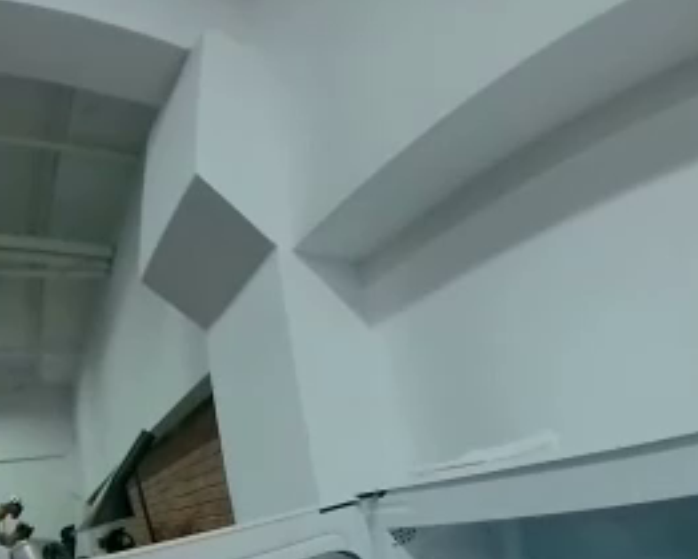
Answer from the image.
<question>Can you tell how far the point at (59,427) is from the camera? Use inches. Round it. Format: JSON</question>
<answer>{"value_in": 175}</answer>
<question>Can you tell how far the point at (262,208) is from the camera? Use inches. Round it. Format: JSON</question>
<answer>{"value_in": 33}</answer>
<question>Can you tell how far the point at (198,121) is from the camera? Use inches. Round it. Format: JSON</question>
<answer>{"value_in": 34}</answer>
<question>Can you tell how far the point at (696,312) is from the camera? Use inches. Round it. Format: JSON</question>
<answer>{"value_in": 16}</answer>
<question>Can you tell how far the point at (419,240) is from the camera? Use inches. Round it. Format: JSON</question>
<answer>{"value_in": 31}</answer>
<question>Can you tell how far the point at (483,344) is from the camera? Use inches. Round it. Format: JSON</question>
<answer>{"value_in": 25}</answer>
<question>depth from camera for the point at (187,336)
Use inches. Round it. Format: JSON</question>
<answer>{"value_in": 53}</answer>
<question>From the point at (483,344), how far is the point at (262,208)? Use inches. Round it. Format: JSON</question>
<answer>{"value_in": 20}</answer>
